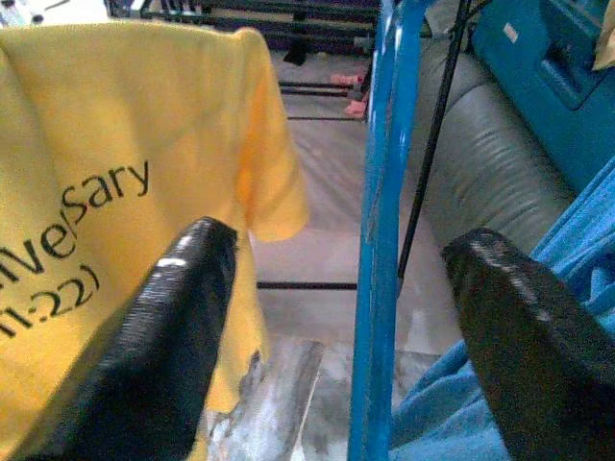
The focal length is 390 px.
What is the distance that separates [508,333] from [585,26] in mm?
630

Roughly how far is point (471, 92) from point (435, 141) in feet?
0.400

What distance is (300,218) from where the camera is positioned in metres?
0.392

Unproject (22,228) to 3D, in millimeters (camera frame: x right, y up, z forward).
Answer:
(-128, 0, 176)

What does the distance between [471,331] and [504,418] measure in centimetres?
1.9

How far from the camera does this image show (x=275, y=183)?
35.1 centimetres

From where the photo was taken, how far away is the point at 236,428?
743 mm

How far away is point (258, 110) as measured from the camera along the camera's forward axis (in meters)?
0.293

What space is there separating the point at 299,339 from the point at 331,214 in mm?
359

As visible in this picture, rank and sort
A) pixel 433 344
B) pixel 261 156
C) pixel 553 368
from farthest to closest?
pixel 433 344
pixel 261 156
pixel 553 368

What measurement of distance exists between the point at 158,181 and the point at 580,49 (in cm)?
59.5

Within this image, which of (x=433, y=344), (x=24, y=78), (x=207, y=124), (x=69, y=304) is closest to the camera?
(x=24, y=78)

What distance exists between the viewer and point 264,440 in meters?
0.735

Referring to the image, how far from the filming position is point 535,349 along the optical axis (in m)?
0.065

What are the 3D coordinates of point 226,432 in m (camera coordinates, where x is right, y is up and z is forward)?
(-0.152, -0.386, 0.738)

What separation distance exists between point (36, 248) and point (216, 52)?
14.6cm

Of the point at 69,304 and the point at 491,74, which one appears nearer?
the point at 69,304

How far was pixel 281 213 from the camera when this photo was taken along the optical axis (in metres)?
0.377

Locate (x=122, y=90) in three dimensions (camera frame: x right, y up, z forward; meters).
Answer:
(-0.093, 0.069, 0.198)

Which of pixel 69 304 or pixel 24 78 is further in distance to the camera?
pixel 69 304

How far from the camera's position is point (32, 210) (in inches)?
7.01

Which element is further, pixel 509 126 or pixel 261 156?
pixel 509 126

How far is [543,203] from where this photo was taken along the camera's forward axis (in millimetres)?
625
